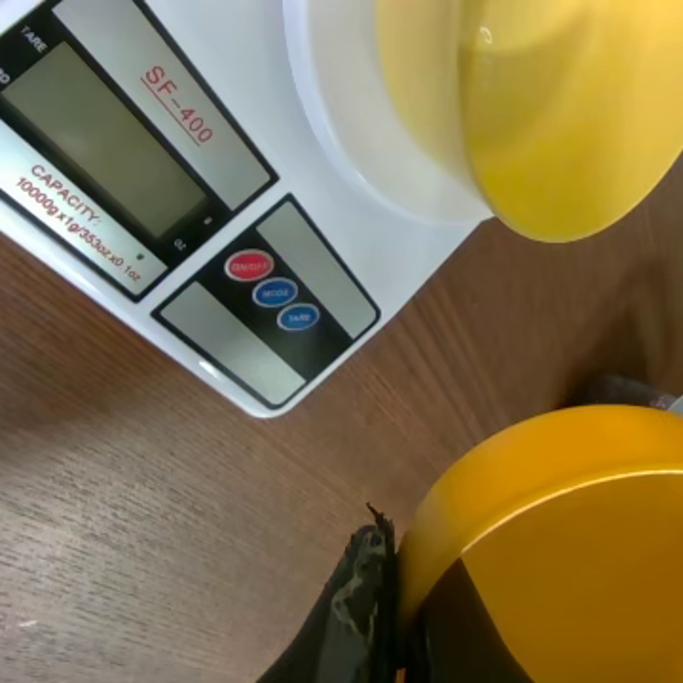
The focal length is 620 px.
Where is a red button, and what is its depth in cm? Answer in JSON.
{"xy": [251, 264], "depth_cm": 19.4}
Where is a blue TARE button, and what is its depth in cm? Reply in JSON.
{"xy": [302, 313], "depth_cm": 21.5}
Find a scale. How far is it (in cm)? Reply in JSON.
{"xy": [137, 129], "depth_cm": 15.4}
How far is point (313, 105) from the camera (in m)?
0.168
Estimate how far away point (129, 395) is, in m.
0.208
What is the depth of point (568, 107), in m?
0.212
